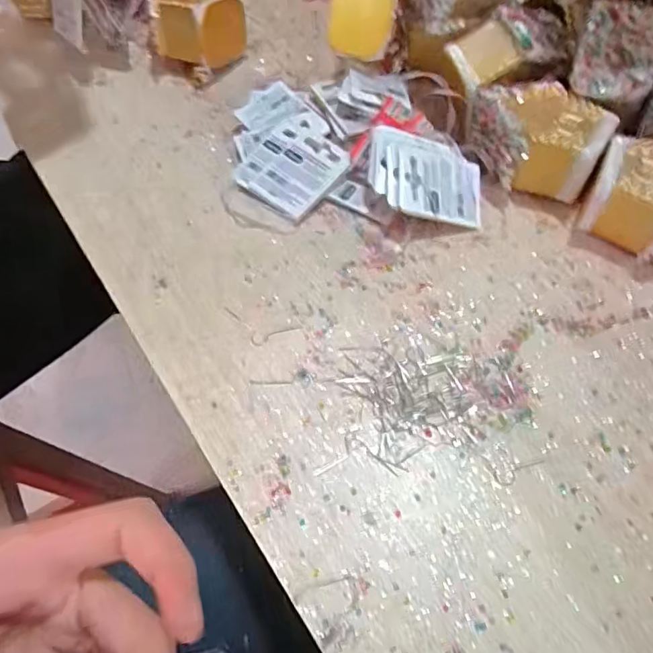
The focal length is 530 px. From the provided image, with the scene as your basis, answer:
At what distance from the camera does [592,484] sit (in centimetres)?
25.2

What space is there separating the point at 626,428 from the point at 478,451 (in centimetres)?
7.7

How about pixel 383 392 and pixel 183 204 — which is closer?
pixel 383 392

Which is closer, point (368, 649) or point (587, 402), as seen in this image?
point (368, 649)

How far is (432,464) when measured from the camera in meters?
0.26

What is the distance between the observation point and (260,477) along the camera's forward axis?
256mm

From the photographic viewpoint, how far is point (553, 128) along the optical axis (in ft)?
1.04

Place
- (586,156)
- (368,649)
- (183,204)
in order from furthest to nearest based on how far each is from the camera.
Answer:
1. (183,204)
2. (586,156)
3. (368,649)

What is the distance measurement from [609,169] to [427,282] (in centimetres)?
12.1

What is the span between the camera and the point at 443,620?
0.732ft

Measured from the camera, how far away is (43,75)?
43.4 cm

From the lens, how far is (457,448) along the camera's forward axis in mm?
261

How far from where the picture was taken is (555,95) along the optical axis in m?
0.33

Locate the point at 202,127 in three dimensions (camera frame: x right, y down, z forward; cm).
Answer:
(-9.2, -14.8, 39.0)

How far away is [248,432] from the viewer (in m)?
0.27

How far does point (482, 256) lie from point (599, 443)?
0.12 metres

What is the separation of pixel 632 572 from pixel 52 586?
23.2 cm

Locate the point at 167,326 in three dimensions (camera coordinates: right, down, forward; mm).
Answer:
(-91, 0, 302)

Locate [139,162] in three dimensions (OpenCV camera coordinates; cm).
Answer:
(-13.2, -11.6, 37.2)

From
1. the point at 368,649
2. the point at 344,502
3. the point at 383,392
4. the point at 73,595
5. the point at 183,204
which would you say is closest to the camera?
the point at 73,595

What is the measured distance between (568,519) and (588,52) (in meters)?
0.28

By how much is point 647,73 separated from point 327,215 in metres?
0.21
